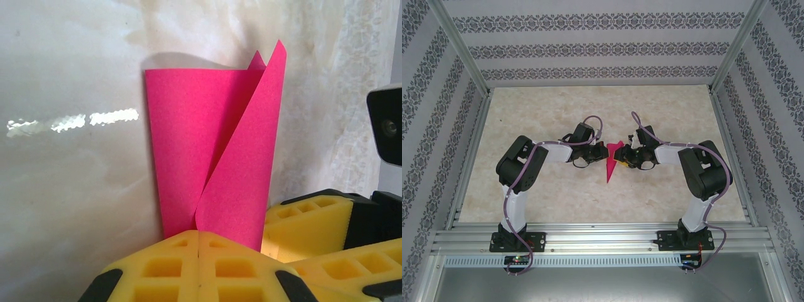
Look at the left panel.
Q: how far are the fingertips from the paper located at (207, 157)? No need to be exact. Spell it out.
three centimetres

